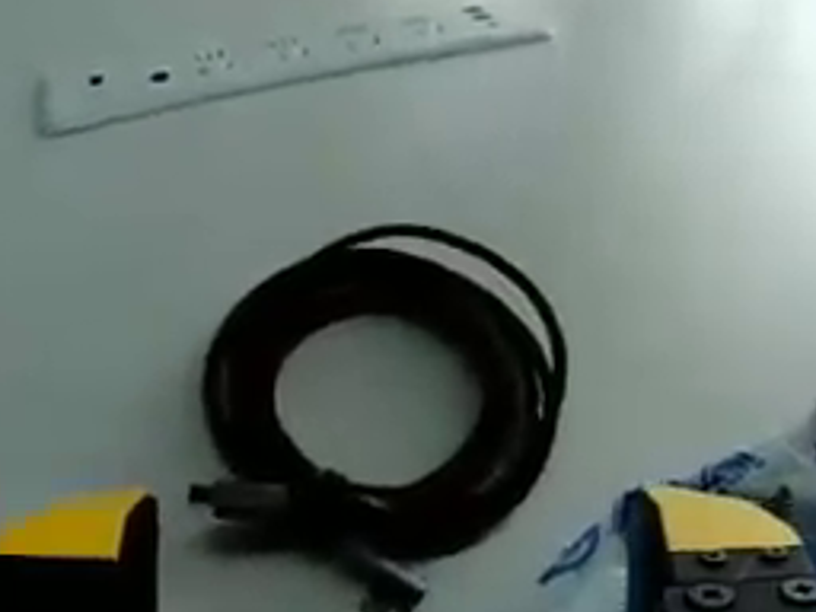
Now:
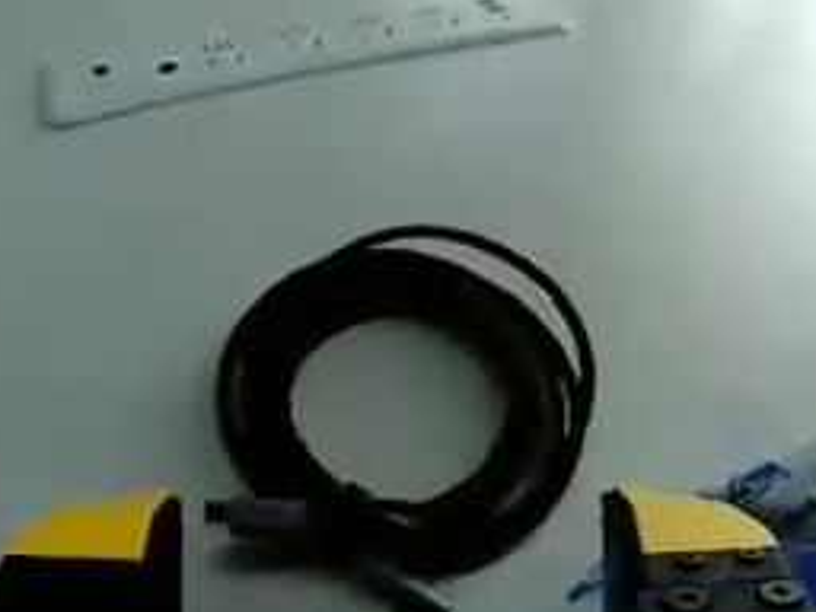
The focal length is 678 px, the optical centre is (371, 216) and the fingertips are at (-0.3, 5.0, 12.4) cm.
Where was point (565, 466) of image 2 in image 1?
[539, 454]
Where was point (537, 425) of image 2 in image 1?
[512, 417]
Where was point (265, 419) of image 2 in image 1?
[249, 410]
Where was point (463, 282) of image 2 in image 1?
[444, 279]
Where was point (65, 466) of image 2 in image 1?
[52, 464]
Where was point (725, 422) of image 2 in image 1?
[701, 415]
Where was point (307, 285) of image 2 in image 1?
[292, 283]
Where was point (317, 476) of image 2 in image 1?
[297, 463]
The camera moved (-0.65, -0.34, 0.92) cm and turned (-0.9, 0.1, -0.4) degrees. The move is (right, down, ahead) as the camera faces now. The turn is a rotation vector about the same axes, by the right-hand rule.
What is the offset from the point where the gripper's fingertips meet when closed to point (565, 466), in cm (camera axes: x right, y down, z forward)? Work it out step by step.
In image 1: (539, 454)
Lens distortion: too large to triangulate
Depth by eye ≈ 17.3 cm
Right of the camera ≈ 5.4 cm
Down from the camera ≈ 6.9 cm
Offset = (right, down, depth) − fingertips = (5.4, 6.9, 17.3) − (-0.3, 5.0, 12.4) = (5.7, 1.9, 4.9) cm
Between the fingers? no
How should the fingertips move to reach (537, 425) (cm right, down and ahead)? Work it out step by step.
In image 1: (512, 417)
Lens distortion: too large to triangulate
Depth by eye ≈ 17.9 cm
Right of the camera ≈ 4.6 cm
Down from the camera ≈ 5.8 cm
Offset = (right, down, depth) − fingertips = (4.6, 5.8, 17.9) − (-0.3, 5.0, 12.4) = (4.9, 0.8, 5.5) cm
Between the fingers? no
